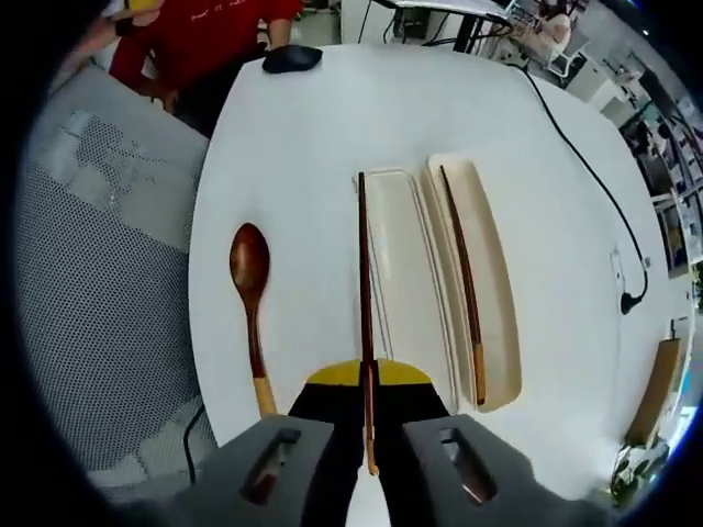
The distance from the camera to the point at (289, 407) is 16.4 cm.
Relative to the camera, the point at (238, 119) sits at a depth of 23.9 cm.
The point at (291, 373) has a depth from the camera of 17.2 cm.
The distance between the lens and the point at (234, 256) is 18.1 cm.
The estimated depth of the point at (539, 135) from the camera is 25.3 cm.
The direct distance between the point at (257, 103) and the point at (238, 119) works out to 3.5 cm.
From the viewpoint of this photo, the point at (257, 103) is 24.7 cm away.
